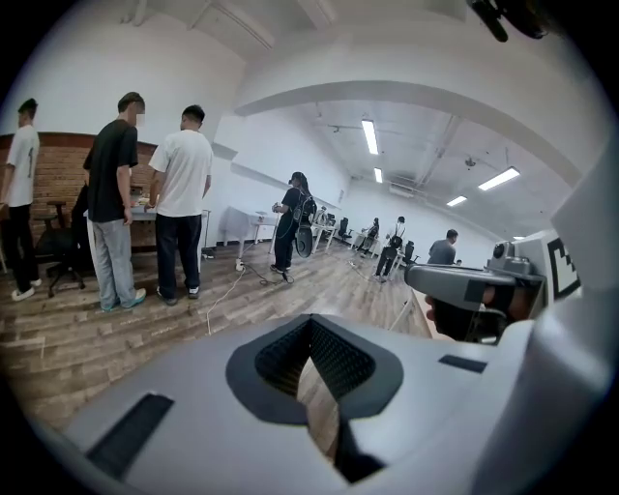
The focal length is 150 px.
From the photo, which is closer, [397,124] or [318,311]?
[318,311]

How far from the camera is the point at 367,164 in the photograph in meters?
4.406

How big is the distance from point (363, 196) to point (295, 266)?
4632mm

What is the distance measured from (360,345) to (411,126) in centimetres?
359.6

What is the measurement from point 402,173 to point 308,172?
128.27 inches

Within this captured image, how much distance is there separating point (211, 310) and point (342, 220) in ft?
18.520

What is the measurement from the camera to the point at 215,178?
5.715 feet

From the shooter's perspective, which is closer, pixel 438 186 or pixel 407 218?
pixel 438 186

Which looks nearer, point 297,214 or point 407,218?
point 297,214

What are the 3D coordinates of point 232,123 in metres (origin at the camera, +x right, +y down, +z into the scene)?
(-0.993, -1.588, 1.448)

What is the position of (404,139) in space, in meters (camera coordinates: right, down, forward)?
(2.182, -2.382, 2.525)

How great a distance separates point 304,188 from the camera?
6.411 feet

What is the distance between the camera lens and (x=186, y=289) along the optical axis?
1244 millimetres

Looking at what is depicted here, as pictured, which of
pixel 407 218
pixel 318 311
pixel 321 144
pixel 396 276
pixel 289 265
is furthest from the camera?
pixel 407 218

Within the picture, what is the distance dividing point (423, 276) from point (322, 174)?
445.3 centimetres

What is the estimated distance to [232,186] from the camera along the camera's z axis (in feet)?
7.099

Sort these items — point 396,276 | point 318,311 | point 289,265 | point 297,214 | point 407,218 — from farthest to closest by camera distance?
point 407,218 > point 396,276 > point 289,265 > point 297,214 > point 318,311

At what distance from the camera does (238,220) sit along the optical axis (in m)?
2.207

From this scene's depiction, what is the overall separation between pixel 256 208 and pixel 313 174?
6.302ft

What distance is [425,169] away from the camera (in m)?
3.309

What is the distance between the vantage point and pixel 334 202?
540.4 cm

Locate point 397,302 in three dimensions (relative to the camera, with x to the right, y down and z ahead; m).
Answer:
(1.739, 1.128, 2.467)

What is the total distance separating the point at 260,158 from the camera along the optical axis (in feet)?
7.486
